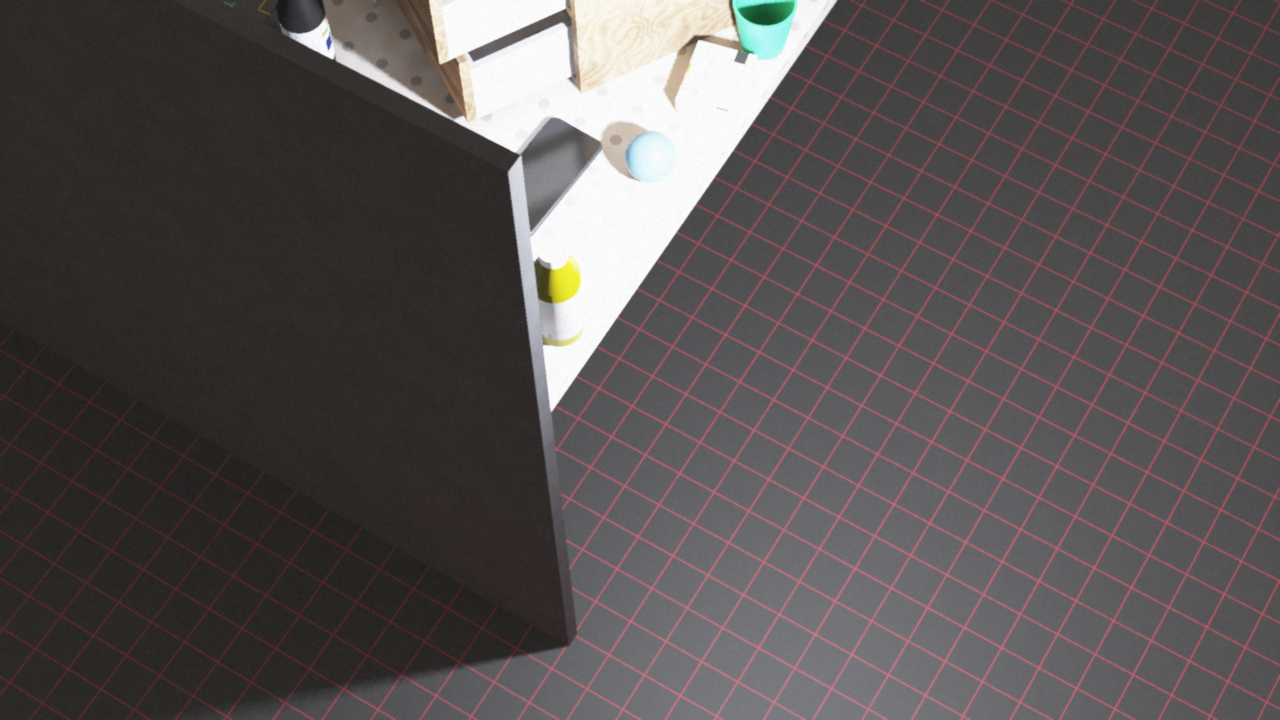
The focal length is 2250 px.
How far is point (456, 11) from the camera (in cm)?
231.1
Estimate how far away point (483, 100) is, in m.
2.47
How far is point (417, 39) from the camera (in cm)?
253.6
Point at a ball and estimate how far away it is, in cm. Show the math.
Position in the image: (650, 156)
Edge pixels: (625, 157), (676, 157)
Size in the image = 676 - 625 = 51 px
True size ≈ 5.5 cm
Depth = focal length * true size / size in the image = 2250 * 5.5 / 51 = 242.6 cm
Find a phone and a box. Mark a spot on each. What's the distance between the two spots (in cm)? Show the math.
Phone: at (554, 166), depth ≈ 246.3 cm
Box: at (716, 84), depth ≈ 248.5 cm
Gap in the image plane ≈ 20.0 cm
Depth gap = 248.5 - 246.3 = 2.2 cm
Total distance = sqrt(gap in the image plane^2 + depth gap^2) = sqrt(20.0^2 + 2.2^2) = 20.1 cm
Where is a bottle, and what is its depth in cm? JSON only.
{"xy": [559, 293], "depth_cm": 226.9}
